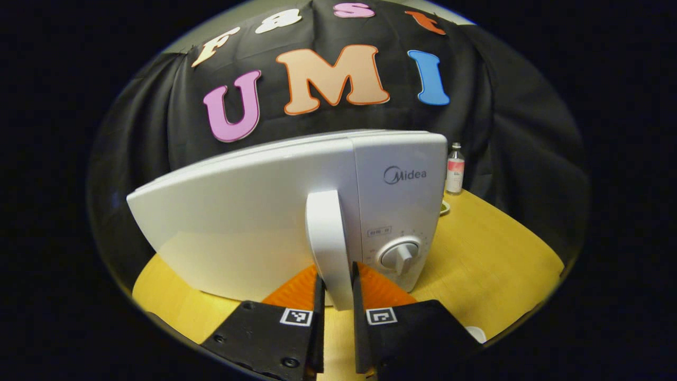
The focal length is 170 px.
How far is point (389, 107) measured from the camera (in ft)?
1.670

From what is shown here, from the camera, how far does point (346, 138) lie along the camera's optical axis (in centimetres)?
10.2

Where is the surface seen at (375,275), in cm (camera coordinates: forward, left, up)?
(11.1, -2.8, -7.0)

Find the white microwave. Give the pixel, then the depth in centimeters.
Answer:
[248,211], 11.1 centimeters

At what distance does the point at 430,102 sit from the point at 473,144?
0.289 m

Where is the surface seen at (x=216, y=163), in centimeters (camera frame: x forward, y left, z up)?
(10.0, 9.0, 2.5)

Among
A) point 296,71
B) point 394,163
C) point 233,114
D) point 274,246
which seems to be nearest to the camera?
point 394,163

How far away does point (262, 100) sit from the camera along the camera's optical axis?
0.474 metres

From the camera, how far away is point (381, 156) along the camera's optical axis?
0.331 feet

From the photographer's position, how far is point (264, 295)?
0.161 m

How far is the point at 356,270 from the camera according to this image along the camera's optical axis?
11.9 cm

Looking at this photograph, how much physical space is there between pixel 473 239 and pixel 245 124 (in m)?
0.810

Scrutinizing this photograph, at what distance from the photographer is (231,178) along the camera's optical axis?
0.100 metres

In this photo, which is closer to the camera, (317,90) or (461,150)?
(317,90)

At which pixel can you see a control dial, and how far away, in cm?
(399, 256), 13.1 cm

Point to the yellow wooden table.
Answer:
(491, 253)

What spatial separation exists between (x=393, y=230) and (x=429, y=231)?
0.040m

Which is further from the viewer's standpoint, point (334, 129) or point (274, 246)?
point (334, 129)

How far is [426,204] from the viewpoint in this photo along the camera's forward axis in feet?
0.398

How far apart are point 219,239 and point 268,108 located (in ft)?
1.821

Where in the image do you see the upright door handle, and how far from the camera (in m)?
[325,233], 0.091 m
